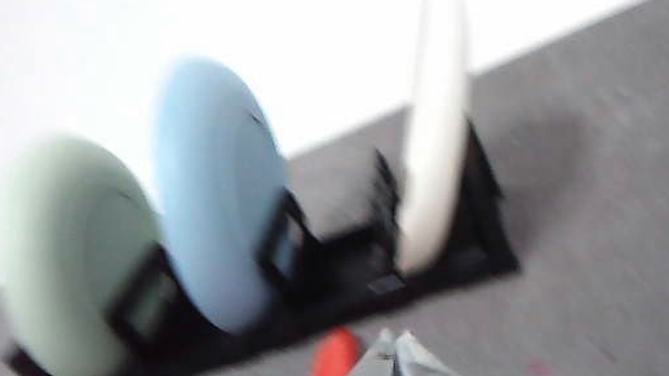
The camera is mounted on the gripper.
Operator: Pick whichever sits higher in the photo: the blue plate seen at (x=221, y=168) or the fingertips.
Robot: the blue plate seen at (x=221, y=168)
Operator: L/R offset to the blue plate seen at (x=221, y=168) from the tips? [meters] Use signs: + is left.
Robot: 0.110
